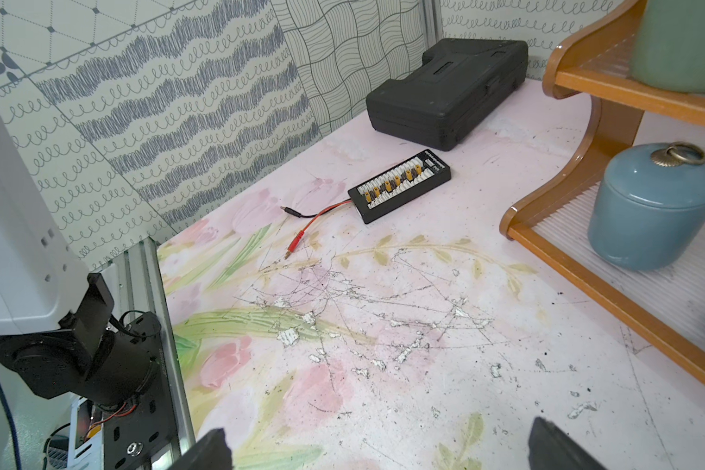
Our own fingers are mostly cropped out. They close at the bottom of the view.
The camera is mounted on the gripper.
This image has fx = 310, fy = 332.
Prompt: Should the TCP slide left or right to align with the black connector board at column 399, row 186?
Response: right

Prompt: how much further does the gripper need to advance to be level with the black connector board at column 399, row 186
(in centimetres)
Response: 38.6

